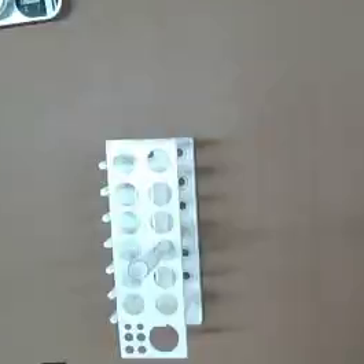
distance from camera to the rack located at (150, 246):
53.4 cm
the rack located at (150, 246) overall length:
22.5 cm
